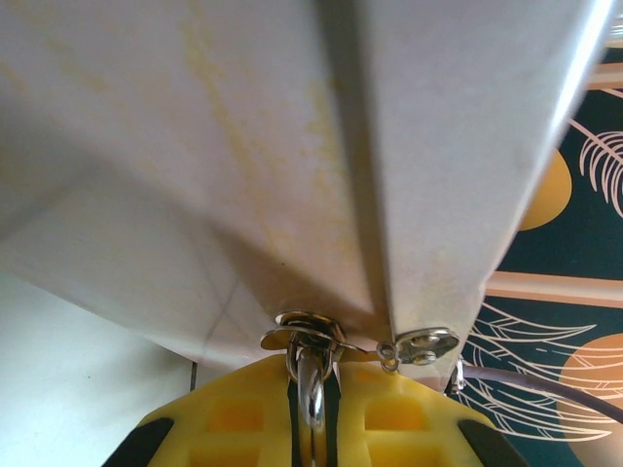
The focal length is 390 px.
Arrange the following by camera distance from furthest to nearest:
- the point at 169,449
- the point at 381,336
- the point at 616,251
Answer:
the point at 616,251 > the point at 381,336 > the point at 169,449

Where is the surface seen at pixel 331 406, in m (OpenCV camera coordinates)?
(0.004, 0.031, 0.070)

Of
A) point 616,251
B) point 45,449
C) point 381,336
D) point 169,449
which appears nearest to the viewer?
point 169,449

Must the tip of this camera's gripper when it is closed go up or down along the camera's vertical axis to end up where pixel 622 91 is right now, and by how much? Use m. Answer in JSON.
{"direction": "up", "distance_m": 0.264}

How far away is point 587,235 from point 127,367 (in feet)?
2.284

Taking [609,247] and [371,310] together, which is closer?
[371,310]

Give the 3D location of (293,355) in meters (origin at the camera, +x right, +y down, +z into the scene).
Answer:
(-0.003, 0.023, 0.073)

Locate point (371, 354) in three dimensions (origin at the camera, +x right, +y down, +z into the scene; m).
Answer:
(0.014, 0.027, 0.088)

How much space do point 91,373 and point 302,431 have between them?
8.6 centimetres

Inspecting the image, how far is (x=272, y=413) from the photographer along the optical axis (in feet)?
0.215

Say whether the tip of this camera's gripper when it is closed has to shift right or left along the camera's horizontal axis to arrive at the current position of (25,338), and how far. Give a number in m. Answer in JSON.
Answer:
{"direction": "left", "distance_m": 0.073}

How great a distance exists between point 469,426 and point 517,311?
0.654 m

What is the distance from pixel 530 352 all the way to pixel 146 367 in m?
0.646

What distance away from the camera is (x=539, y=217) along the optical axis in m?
0.630

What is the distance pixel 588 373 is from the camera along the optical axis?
1.936 ft

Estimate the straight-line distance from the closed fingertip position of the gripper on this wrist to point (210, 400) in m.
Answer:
0.030

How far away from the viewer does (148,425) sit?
0.205ft

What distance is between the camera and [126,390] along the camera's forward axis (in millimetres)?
132

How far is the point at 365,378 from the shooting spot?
0.078 meters

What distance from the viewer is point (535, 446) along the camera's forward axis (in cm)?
60.2

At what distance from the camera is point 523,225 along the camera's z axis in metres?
0.636

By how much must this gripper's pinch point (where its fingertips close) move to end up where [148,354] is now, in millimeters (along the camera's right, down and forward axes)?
(-61, 10, 48)

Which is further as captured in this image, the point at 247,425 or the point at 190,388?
the point at 190,388

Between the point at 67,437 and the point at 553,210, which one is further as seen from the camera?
the point at 553,210

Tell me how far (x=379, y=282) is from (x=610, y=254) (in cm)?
70.0

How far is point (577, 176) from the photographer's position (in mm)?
619

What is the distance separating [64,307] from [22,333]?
12mm
